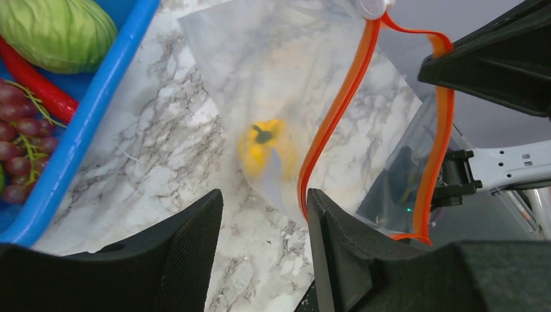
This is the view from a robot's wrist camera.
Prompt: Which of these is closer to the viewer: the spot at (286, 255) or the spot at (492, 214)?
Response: The spot at (286, 255) is nearer the lens.

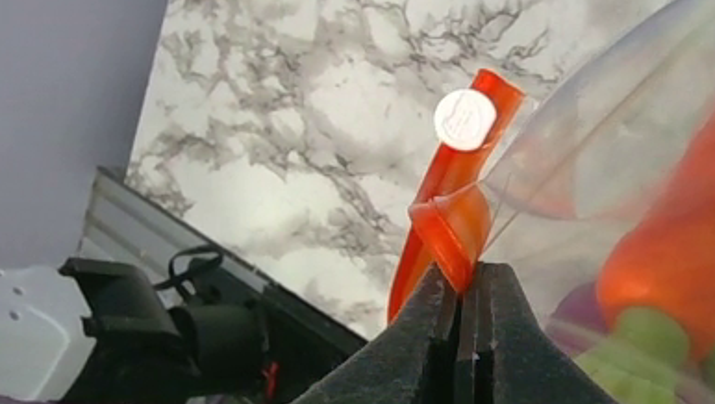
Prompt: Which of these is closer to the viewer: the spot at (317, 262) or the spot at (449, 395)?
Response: The spot at (449, 395) is nearer the lens.

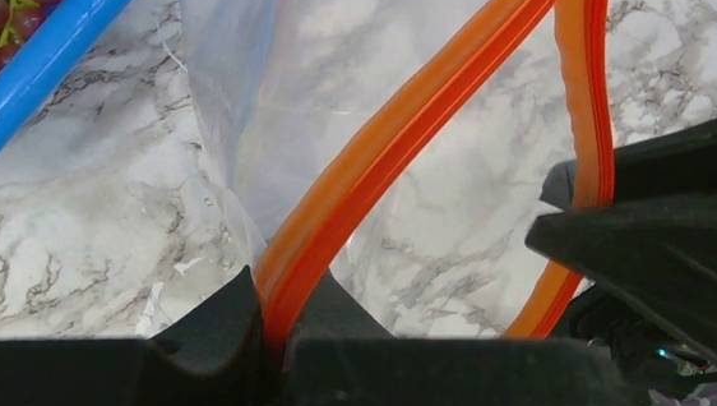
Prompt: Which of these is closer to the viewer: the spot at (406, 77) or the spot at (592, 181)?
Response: The spot at (592, 181) is nearer the lens.

